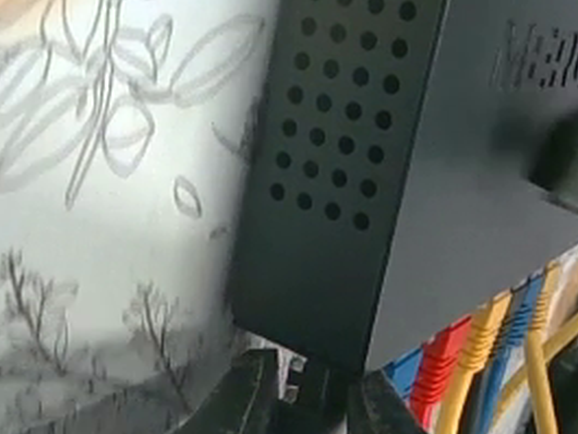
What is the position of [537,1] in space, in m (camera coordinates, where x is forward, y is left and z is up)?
(0.142, -0.041, 0.036)

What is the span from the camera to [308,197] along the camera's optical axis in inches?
5.07

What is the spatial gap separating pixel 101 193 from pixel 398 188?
4.1 centimetres

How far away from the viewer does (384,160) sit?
12.2 cm

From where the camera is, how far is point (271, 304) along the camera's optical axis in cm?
13.5

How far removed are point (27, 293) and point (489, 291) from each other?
94mm

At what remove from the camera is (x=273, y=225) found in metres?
0.132

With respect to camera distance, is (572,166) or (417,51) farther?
(572,166)

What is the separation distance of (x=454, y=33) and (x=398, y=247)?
31 millimetres

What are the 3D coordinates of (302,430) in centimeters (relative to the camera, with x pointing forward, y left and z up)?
(13.7, -0.2, -3.5)

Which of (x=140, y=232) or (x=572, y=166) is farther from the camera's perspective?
(x=572, y=166)

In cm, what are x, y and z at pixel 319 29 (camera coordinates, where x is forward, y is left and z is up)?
(12.4, -0.4, 2.7)

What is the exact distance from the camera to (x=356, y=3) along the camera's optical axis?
0.397ft

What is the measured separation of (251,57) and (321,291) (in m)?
0.036

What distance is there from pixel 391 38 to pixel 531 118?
0.049 meters

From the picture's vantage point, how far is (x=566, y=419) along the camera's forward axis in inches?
16.03

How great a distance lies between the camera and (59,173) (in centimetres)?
10.3

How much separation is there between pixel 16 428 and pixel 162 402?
0.031 meters

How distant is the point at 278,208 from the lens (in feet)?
0.431

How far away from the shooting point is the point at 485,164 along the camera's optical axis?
14.4 centimetres
